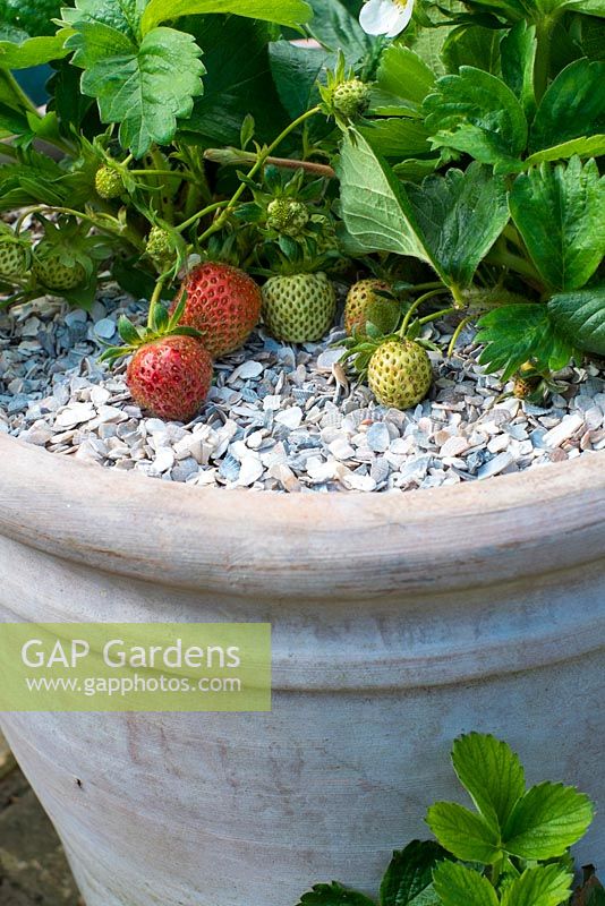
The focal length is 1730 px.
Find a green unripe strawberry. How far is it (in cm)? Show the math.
Pixel: (299, 307)
Opposite edges: (263, 313), (335, 300)
Apparent size = √((335 − 263)² + (313 − 300)²) = 73 px
True size ≈ 2.7 cm
Distance = focal length × true size / apparent size = 1730 × 2.7 / 73 = 64.0 cm
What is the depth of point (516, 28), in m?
0.574
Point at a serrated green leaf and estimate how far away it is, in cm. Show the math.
Pixel: (420, 212)
Opposite edges: (341, 185), (495, 237)
Apparent size = √((495 − 341)² + (237 − 185)²) = 163 px
True size ≈ 5.5 cm
Distance = focal length × true size / apparent size = 1730 × 5.5 / 163 = 58.4 cm
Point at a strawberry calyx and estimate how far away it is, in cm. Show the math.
Pixel: (150, 331)
Opposite edges: (100, 356), (184, 312)
Apparent size = √((184 − 100)² + (356 − 312)²) = 95 px
True size ≈ 3.3 cm
Distance = focal length × true size / apparent size = 1730 × 3.3 / 95 = 60.1 cm
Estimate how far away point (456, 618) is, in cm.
52.7
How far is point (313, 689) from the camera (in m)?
0.538
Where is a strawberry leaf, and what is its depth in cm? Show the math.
Pixel: (142, 83)
Opposite edges: (74, 35), (188, 116)
Apparent size = √((188 − 74)² + (116 − 35)²) = 140 px
True size ≈ 4.7 cm
Distance = focal length × true size / apparent size = 1730 × 4.7 / 140 = 58.1 cm
